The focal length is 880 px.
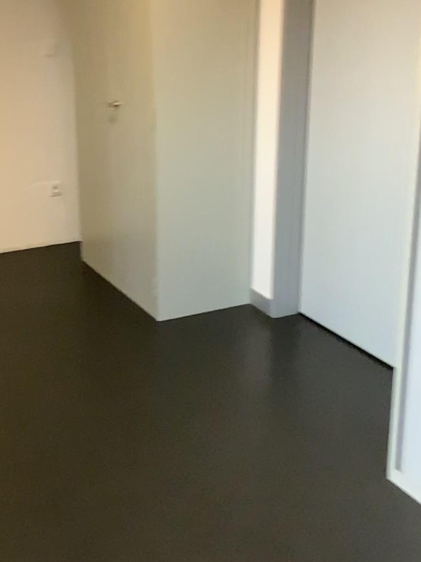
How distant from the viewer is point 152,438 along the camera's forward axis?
312 centimetres

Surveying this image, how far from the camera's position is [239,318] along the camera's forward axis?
4.14 metres

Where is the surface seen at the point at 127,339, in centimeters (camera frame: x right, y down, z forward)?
(-37, 26, 392)

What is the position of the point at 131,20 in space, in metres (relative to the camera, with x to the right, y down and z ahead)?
(-0.34, -1.14, 3.78)

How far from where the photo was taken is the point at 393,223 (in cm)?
350

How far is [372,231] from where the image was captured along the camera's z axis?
144 inches

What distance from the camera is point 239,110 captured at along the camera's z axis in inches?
157

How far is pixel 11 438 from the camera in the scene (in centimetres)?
308

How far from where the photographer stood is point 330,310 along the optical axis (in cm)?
401

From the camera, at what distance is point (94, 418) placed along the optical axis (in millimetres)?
3245

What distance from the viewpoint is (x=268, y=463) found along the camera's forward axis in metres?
2.98

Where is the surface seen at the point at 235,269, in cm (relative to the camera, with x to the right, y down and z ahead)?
(12, -6, 426)
